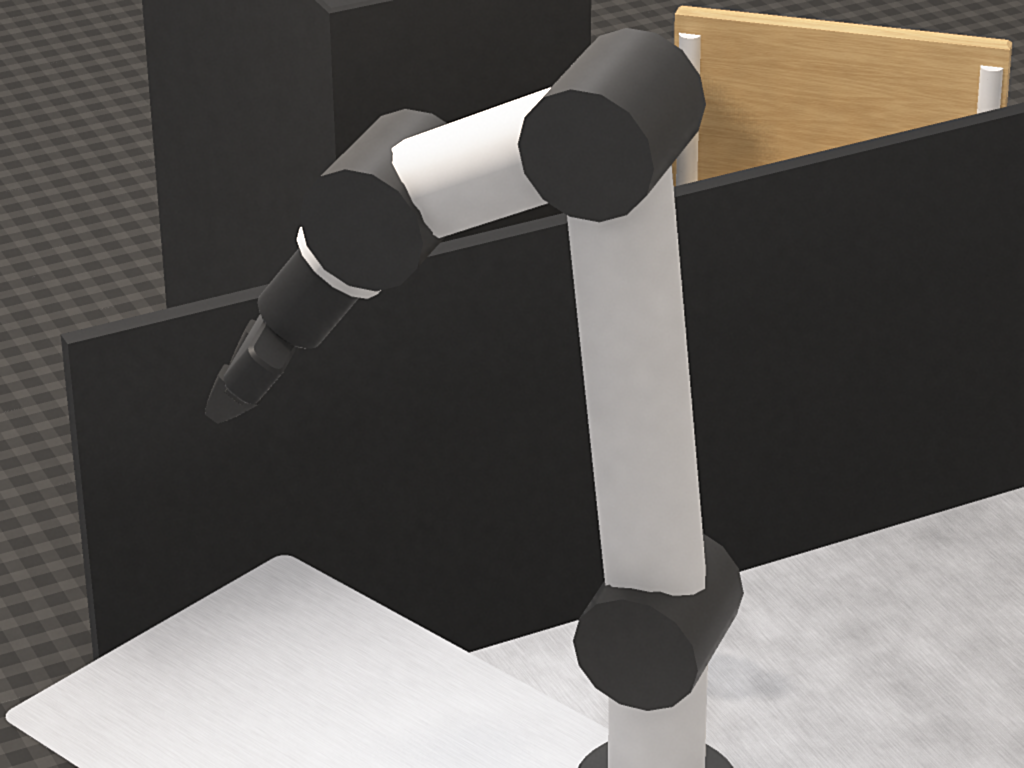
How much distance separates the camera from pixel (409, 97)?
roughly 334 cm
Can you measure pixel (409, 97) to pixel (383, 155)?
roughly 110 cm
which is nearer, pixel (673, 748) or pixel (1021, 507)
pixel (673, 748)
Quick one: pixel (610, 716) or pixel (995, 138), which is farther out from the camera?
pixel (995, 138)
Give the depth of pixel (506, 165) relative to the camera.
roughly 216 cm
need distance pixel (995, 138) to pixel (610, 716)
roughly 98 cm
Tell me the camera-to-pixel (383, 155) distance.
roughly 224 cm
